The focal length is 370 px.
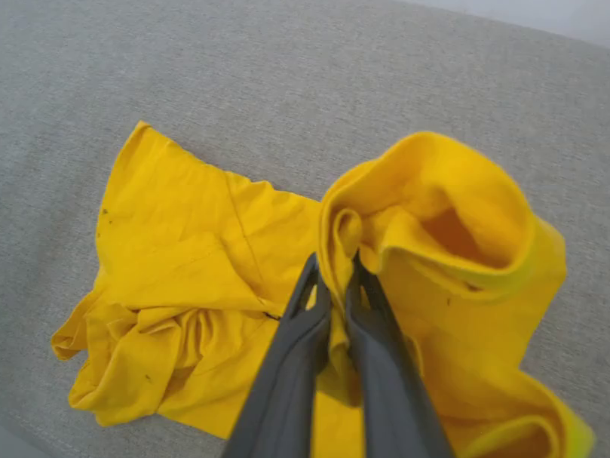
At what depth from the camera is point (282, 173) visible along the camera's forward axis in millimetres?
295

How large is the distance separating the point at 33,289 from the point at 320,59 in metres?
0.31

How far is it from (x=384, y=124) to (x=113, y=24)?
0.32 meters

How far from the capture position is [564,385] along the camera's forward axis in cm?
21.8

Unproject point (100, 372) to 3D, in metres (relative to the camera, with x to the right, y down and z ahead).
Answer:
(-0.125, 0.088, 0.241)

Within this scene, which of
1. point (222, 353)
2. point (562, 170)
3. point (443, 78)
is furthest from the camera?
point (443, 78)

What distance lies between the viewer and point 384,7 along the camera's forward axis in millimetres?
394

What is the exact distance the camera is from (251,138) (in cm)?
31.3

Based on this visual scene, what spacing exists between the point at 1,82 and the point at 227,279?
33.5 centimetres

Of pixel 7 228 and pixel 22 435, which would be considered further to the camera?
pixel 7 228

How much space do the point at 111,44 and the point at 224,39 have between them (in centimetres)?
11.7

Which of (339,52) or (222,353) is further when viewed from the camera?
(339,52)

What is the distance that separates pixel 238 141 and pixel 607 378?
31.0cm

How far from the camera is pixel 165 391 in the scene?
0.772 ft

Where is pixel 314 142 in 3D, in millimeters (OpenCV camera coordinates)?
(8, -72, 306)

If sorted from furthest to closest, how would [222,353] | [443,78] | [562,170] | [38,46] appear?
[38,46] → [443,78] → [562,170] → [222,353]

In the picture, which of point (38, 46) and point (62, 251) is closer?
point (62, 251)

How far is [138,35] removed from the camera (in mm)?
393

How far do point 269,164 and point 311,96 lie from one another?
8.0 cm

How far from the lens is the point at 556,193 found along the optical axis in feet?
0.87

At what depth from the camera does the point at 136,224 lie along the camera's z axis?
26.7 cm

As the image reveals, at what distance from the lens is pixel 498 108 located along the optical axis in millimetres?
308

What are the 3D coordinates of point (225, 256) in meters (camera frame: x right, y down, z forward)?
(-0.051, 0.018, 0.247)
